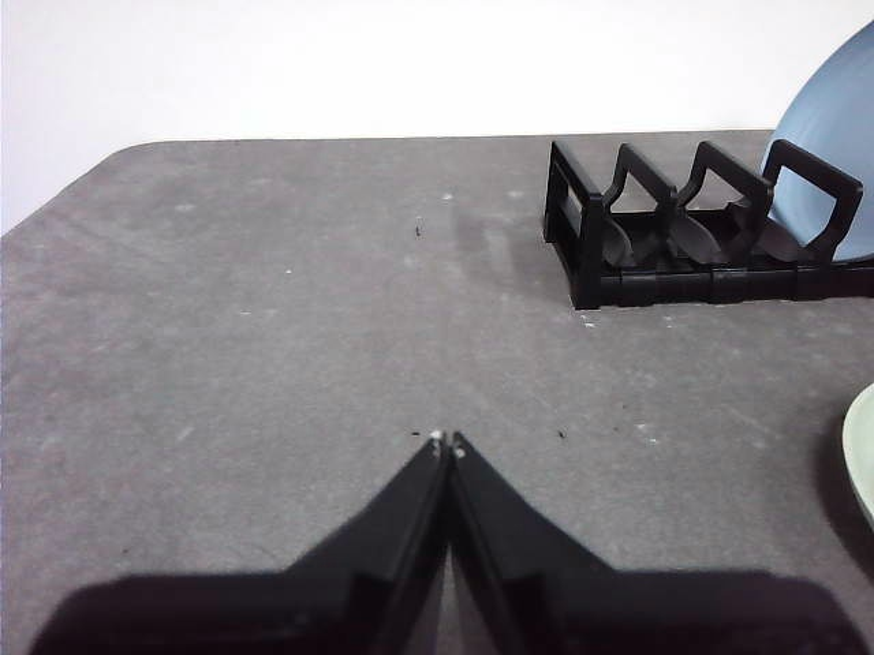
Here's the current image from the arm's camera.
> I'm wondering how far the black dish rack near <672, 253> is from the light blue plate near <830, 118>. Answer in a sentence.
distance from the light blue plate near <830, 118> to the black dish rack near <672, 253> is roughly 175mm
